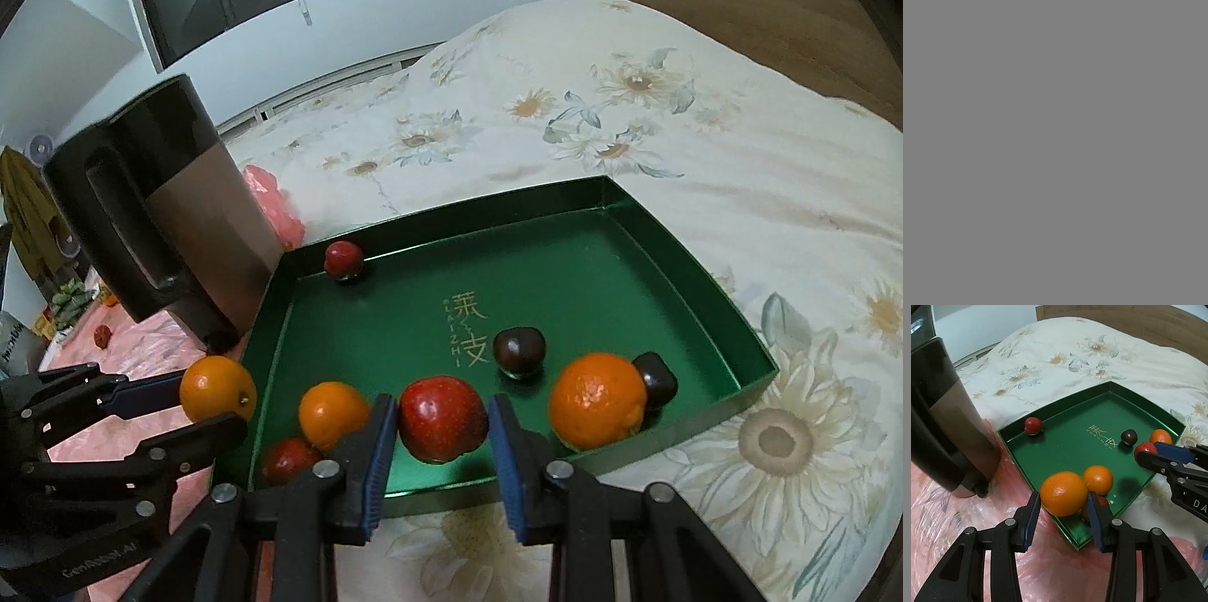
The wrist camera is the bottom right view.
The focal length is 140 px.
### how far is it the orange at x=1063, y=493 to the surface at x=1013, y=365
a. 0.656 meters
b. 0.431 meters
a. 0.656 meters

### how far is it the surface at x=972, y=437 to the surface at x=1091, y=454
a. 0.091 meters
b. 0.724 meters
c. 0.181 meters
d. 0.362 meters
c. 0.181 meters

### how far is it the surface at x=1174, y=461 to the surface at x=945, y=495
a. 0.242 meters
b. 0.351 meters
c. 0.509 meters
b. 0.351 meters

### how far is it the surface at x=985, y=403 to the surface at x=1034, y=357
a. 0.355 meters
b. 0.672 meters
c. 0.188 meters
a. 0.355 meters

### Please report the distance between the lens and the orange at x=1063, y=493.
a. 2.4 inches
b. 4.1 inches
b. 4.1 inches

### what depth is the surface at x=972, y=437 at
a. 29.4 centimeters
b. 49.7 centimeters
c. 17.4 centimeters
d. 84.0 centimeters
c. 17.4 centimeters

